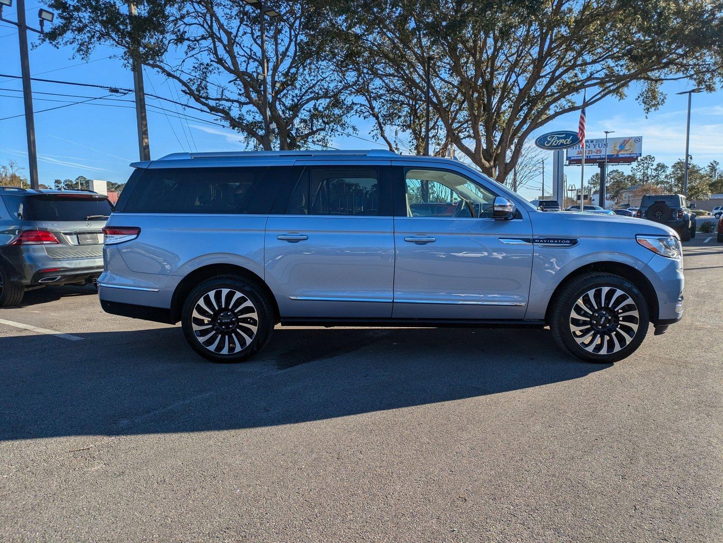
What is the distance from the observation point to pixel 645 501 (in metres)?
2.80

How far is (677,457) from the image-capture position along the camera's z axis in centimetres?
328

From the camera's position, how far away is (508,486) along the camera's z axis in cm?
295

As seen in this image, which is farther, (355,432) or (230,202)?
(230,202)

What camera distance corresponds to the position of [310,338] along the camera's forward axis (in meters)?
6.29

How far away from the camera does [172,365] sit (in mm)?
5184

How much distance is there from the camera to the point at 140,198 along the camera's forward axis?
17.6 ft

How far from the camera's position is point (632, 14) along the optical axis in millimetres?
15828

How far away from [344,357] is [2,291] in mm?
6081

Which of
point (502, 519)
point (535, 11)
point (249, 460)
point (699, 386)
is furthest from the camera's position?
point (535, 11)

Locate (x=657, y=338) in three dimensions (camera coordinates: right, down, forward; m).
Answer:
(3.35, 0.75, 6.15)

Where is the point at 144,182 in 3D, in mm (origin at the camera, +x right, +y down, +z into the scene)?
(-2160, -888, 5402)

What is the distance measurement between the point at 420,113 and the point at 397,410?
22258mm

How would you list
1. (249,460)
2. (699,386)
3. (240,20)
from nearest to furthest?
(249,460) < (699,386) < (240,20)

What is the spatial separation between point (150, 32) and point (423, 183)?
1574 cm

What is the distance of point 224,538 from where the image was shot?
8.20 feet

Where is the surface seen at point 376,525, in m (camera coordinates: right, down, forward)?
(0.07, 1.21, 2.59)

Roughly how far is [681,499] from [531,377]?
1.98 m

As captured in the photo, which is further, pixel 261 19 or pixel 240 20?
pixel 240 20

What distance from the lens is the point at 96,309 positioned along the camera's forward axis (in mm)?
8227

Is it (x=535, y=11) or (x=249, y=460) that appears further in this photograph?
(x=535, y=11)

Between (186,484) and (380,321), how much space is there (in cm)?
255

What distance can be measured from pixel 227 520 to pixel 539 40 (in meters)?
18.7
